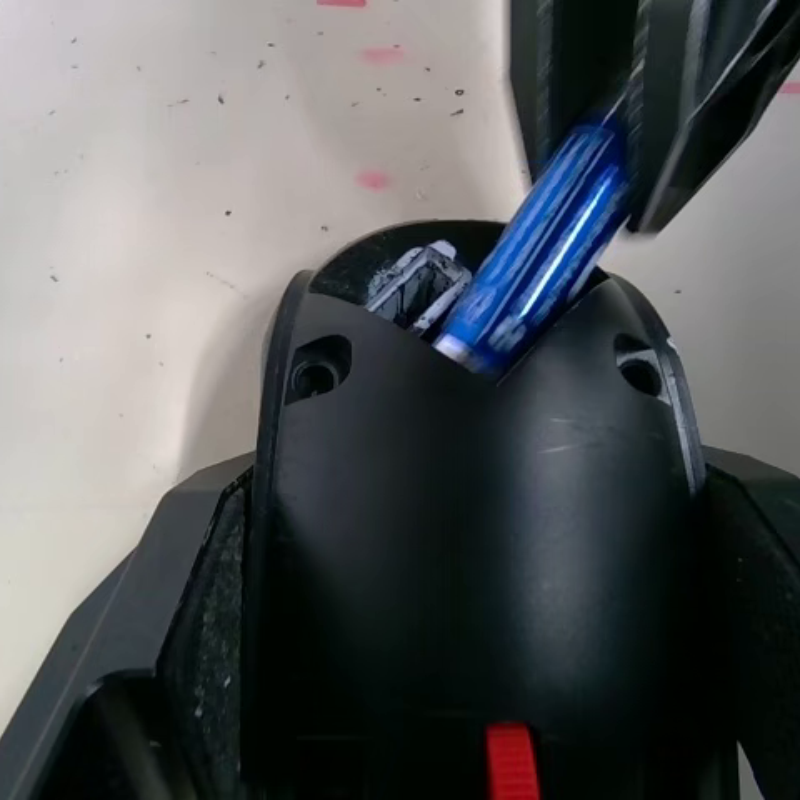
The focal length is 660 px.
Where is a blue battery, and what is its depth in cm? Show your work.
Pixel: (542, 262)
Endpoints: (471, 369), (624, 135)
Span in pixels = sqrt((624 - 471)^2 + (369 - 135)^2) = 280 px
True span ≈ 3.7 cm
Depth = focal length * true span / span in pixels = 660 * 3.7 / 280 = 8.7 cm
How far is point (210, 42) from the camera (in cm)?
14.5
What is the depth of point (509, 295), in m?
0.085
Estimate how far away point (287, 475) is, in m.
0.077
